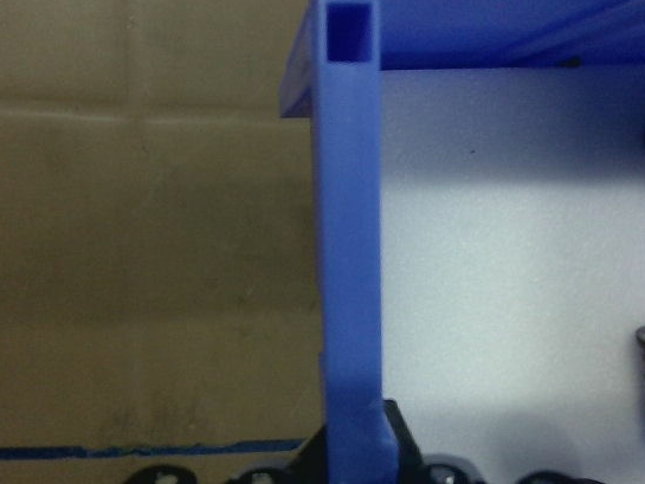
Q1. Give me the range from the camera to the point at column 206, row 84.
A1. 33.8 centimetres

Q2. Compare the depth of the point at column 215, row 128 and the point at column 341, row 434. Which is farther?
A2. the point at column 215, row 128

Q3. How far from the camera would you say the point at column 206, row 414 is?
A3. 38.7 centimetres

Q4. how far away is the point at column 187, row 27 from the camera in this shot
A4. 33.0 centimetres

Q5. If you measured straight from the point at column 206, row 268 to the point at column 215, row 128 with a ruler, what would you get?
A5. 9.1 centimetres

Q6. How far from the camera would you say the point at column 271, row 193 is?
A6. 35.8 centimetres

Q7. I need the actual distance from the point at column 341, row 434 to the point at column 206, row 414, not the on-screen one.
A7. 30.3 centimetres

Q8. Where along the depth axis is the point at column 206, row 268, counting from the camera?
A8. 36.4 centimetres

